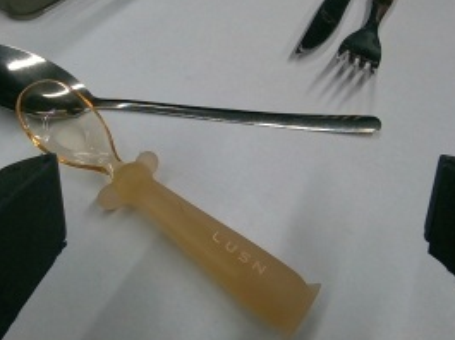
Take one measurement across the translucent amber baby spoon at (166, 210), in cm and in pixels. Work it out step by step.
Actual size: about 13.0 cm
Opposite edges: (21, 93), (302, 320)
Size in pixels = sqrt((302 - 21)^2 + (320 - 93)^2) = 361 px
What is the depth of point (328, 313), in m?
0.13
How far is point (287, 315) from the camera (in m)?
0.11
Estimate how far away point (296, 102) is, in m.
0.19
